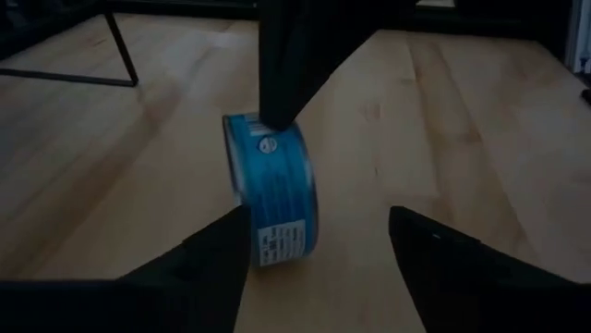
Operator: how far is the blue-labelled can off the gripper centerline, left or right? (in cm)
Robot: Left: 2.0 cm
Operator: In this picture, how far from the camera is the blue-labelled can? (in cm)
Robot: 12.8 cm
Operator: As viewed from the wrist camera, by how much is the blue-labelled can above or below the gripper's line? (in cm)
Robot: Up: 0.5 cm
